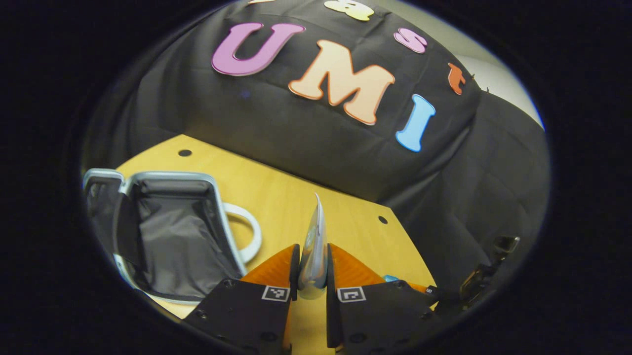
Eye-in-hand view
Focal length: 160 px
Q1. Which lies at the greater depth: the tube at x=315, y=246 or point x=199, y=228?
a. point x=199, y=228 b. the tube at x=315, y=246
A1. a. point x=199, y=228

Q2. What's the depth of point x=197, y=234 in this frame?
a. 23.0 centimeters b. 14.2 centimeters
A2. a. 23.0 centimeters

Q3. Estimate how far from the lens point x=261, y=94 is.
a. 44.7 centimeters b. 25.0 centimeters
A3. a. 44.7 centimeters

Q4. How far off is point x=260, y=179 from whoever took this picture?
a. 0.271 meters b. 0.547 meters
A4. b. 0.547 meters

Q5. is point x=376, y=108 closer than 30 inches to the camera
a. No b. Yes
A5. b. Yes

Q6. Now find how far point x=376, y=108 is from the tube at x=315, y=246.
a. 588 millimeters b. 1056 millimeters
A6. a. 588 millimeters

